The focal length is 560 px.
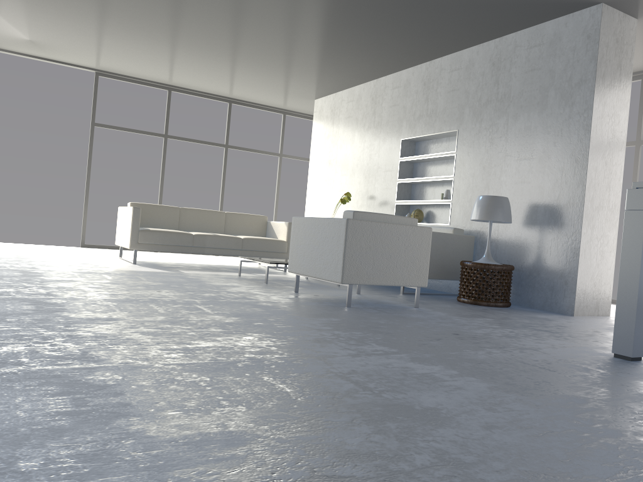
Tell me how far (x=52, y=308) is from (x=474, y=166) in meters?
4.10

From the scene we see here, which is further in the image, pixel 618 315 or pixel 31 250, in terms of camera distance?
pixel 31 250

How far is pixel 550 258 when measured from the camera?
4.66 m

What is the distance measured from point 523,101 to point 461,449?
14.4ft

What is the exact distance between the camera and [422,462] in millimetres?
1187

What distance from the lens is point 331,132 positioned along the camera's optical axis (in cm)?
793

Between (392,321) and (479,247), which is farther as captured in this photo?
(479,247)

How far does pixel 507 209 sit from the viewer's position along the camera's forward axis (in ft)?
15.4

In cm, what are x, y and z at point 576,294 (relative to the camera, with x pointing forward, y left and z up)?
(444, -203, -42)

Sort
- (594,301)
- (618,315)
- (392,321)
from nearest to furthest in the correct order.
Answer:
(618,315) → (392,321) → (594,301)

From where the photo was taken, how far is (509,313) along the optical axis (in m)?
4.23

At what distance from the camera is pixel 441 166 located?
20.4ft

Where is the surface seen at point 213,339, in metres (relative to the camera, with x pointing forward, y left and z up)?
(2.28, 0.44, -0.40)

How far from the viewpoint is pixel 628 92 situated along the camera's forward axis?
465cm

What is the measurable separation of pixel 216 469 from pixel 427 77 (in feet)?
18.9

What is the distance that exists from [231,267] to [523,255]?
3248 millimetres

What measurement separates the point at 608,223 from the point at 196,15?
4.22m

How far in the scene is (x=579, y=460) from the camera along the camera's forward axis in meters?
1.28

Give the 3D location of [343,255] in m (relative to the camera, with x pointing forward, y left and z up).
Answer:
(3.69, -0.15, -0.09)

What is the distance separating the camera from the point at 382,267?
3844 millimetres

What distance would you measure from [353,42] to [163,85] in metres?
3.63

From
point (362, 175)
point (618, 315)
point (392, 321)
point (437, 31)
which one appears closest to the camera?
point (618, 315)

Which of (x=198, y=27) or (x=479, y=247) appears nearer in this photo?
(x=479, y=247)
